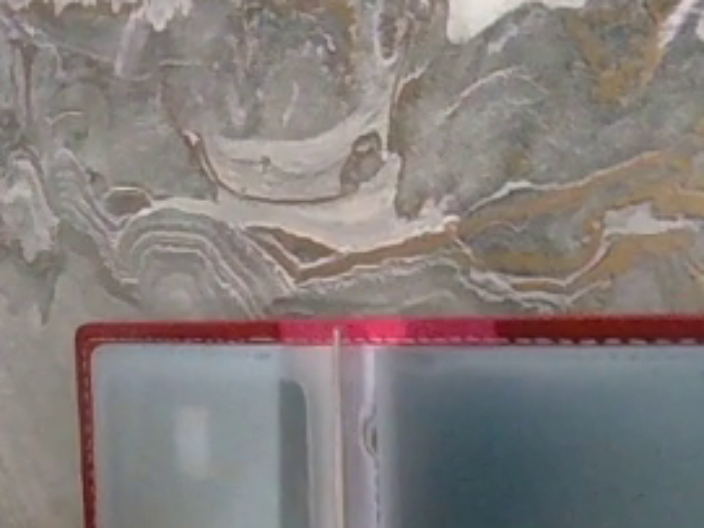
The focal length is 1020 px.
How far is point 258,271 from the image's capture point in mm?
164

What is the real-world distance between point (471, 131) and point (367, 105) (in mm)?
20

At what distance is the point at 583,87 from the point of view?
120 mm

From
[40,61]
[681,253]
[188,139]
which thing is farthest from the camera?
[40,61]

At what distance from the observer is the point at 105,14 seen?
201 millimetres

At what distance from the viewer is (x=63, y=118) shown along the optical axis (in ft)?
0.703

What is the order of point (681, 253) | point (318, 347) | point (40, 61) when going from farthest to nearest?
point (40, 61) > point (318, 347) > point (681, 253)

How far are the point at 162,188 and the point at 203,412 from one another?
4.5 cm

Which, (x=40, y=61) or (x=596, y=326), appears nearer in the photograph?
(x=596, y=326)

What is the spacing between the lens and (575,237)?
0.392 ft

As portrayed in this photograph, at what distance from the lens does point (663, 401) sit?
0.345 feet

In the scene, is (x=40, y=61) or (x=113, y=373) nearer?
(x=113, y=373)

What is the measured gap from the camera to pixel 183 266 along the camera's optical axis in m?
0.180

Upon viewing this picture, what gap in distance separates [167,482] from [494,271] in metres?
0.074

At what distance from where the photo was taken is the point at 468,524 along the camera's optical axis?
123mm

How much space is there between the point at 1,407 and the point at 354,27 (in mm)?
140

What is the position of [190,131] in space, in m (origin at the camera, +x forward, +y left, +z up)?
(0.179, 0.028, 0.023)

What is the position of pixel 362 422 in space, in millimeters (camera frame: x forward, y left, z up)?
(138, -1, -22)

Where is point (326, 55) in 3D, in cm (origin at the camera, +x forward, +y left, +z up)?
(15.3, 0.4, 3.0)

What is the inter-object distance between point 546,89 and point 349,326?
0.142 ft

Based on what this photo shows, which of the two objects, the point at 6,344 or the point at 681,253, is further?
the point at 6,344

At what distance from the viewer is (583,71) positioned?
0.120 meters

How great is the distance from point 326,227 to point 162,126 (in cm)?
4.9
